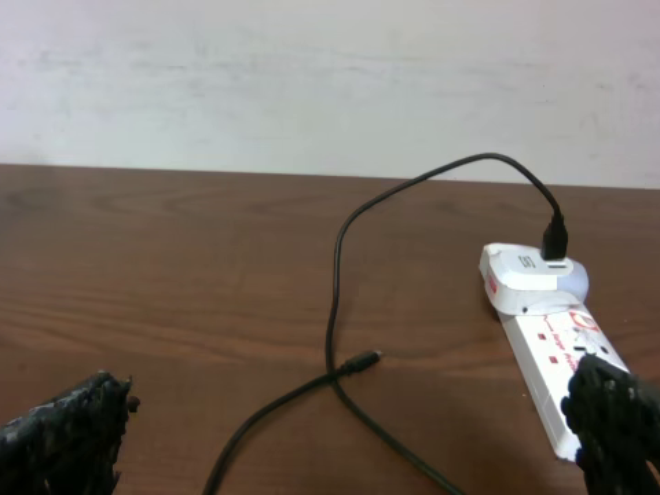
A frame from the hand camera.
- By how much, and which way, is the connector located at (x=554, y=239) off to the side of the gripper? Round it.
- right by 16 cm
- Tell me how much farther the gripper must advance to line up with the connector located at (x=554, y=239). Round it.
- roughly 23 cm
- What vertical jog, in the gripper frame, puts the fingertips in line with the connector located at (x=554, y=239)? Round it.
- down by 6 cm
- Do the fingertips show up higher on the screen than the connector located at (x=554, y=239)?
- no
